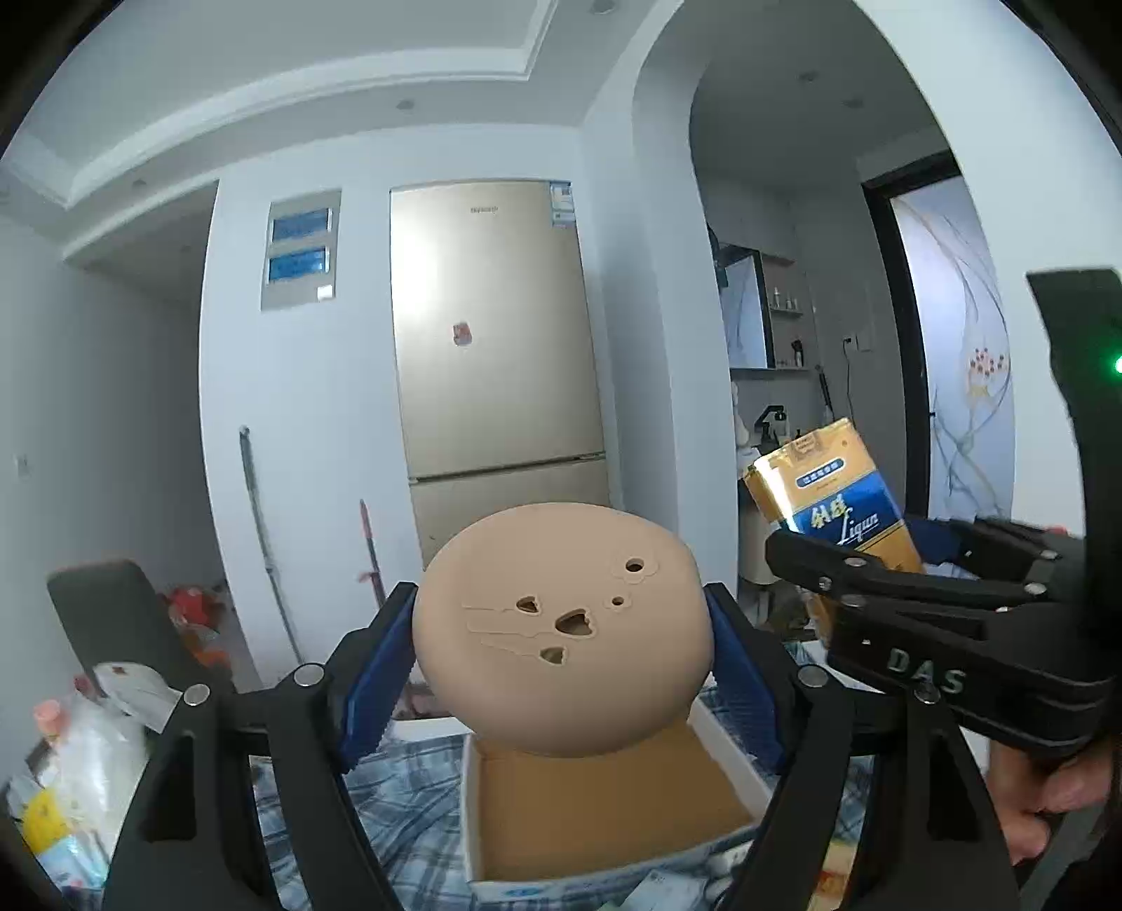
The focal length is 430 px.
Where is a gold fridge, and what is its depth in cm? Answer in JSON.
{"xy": [491, 337], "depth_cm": 106.4}
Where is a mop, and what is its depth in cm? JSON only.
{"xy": [266, 546], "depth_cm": 140.6}
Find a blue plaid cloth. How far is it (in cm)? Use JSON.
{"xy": [392, 807], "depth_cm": 29.3}
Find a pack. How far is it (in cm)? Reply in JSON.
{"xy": [834, 497], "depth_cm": 15.0}
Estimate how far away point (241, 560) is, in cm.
137.6
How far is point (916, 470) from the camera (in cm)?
148.7
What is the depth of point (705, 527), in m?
1.367
